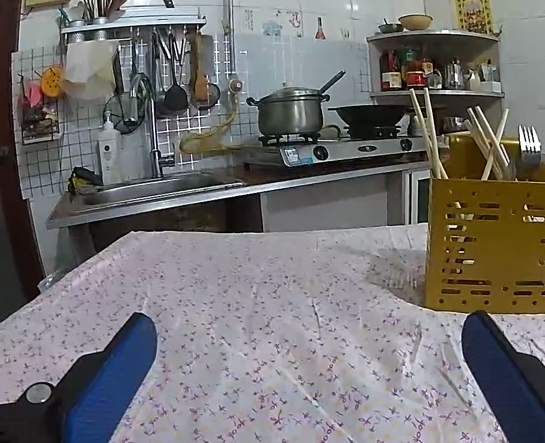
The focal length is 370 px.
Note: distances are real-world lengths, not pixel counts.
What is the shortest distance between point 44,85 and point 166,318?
50.30 inches

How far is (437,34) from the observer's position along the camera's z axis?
62.56 inches

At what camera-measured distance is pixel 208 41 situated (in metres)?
1.424

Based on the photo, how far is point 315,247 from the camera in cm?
51.8

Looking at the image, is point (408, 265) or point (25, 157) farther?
point (25, 157)

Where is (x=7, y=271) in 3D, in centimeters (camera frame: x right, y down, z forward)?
(-113.7, 21.8, 127.8)

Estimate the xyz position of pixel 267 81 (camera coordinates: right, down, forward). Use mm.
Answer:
(-33, -642, 1624)

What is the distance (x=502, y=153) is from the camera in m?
0.319

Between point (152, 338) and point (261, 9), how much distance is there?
1.761m

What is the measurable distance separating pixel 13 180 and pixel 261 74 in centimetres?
117.9

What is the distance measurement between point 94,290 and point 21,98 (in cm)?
121.5

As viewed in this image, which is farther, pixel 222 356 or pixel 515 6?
pixel 515 6

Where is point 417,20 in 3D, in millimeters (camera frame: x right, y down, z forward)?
(725, -1034, 1593)

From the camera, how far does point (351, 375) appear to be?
0.251 meters

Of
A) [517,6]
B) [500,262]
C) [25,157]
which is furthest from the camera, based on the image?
[517,6]

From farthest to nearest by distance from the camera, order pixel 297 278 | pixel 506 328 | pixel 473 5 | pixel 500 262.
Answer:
1. pixel 473 5
2. pixel 297 278
3. pixel 500 262
4. pixel 506 328

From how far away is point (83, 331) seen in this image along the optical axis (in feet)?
1.067

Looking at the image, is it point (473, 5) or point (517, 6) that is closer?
point (517, 6)

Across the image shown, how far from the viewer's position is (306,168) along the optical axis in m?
1.231

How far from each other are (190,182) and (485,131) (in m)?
1.147

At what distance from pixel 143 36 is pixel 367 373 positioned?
1460mm

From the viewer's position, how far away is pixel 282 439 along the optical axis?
0.649 ft

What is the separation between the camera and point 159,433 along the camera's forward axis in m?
0.204
